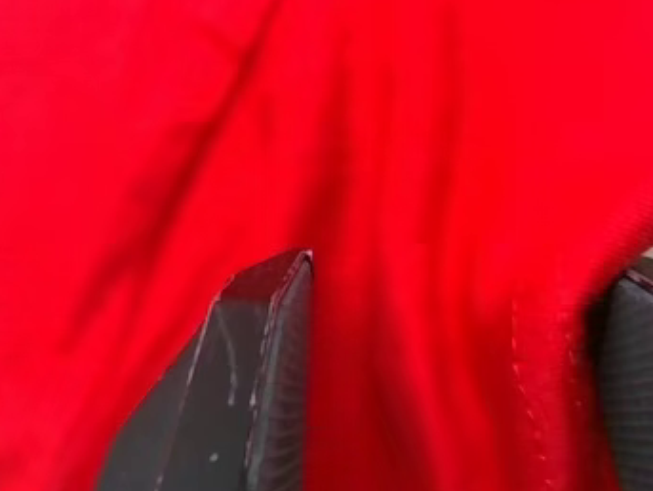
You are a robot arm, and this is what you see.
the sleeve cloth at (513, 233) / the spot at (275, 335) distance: 3 centimetres
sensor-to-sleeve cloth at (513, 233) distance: 9 centimetres
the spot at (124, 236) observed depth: 11 centimetres
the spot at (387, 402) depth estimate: 9 centimetres
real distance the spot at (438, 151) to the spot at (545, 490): 5 centimetres
